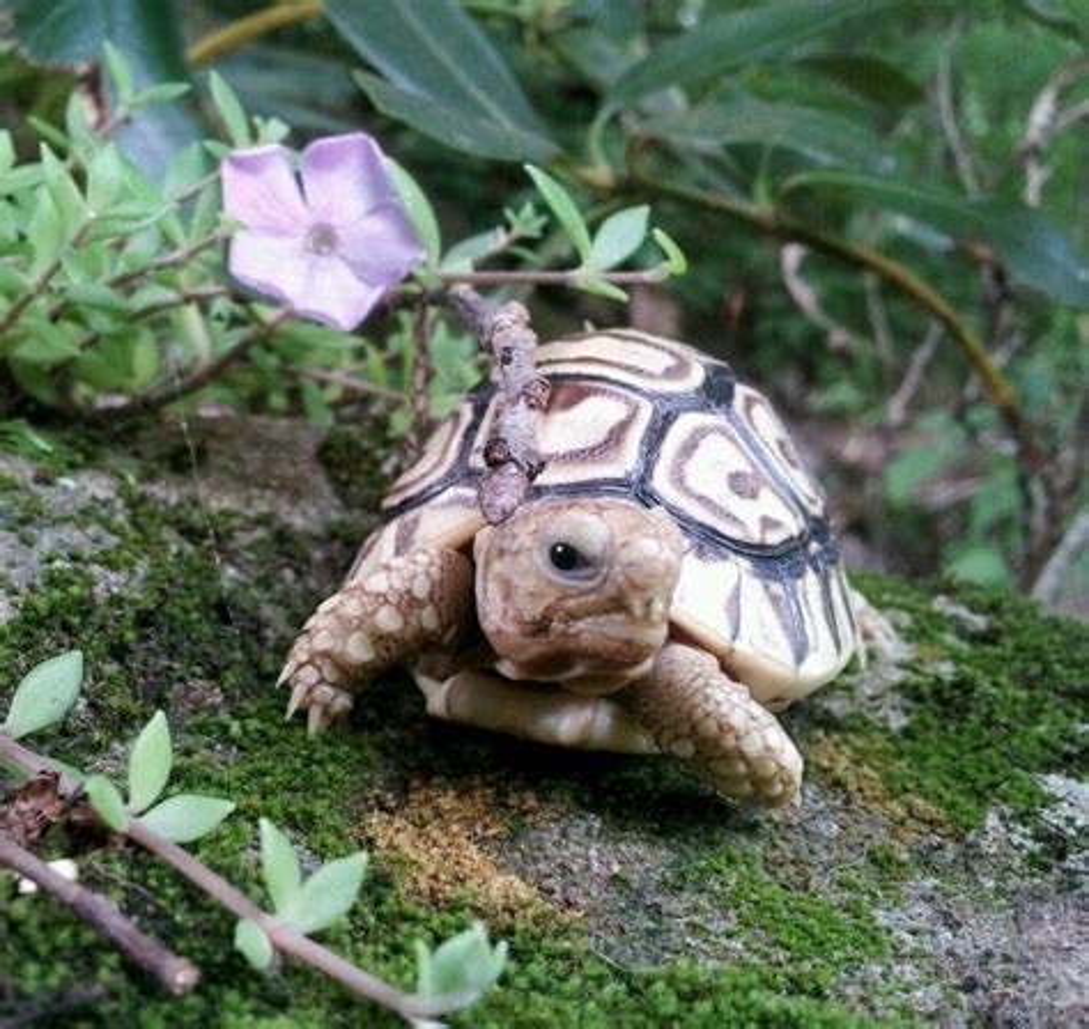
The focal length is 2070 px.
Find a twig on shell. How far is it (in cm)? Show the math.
Position in the image: (513, 400)
Edge pixels: (499, 306), (513, 513)
Size in pixels = √((513 − 499)² + (513 − 306)²) = 207 px
Real size ≈ 1.8 cm
Depth = focal length × real size / size in pixels = 2070 × 1.8 / 207 = 18.0 cm
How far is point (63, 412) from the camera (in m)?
0.225
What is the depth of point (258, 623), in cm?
20.3
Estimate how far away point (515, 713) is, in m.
0.187
